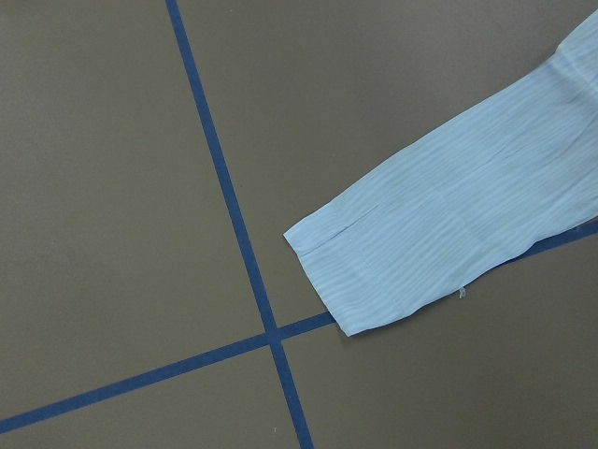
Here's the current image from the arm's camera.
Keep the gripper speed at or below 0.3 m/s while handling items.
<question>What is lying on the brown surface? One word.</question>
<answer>Fabric</answer>
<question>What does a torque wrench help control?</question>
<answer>How tightly a bolt is fastened</answer>
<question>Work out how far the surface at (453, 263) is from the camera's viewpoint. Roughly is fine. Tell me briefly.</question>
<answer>I'd say 14 inches.</answer>
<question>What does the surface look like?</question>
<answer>It is a flat brown surface crossed by dark blue lines.</answer>
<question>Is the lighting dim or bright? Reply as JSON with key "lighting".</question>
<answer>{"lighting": "dim"}</answer>
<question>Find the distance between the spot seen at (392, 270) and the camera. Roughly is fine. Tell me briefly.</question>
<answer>Looks like 14 inches.</answer>
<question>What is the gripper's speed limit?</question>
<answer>The gripper's speed limit is 0.3 m/s.</answer>
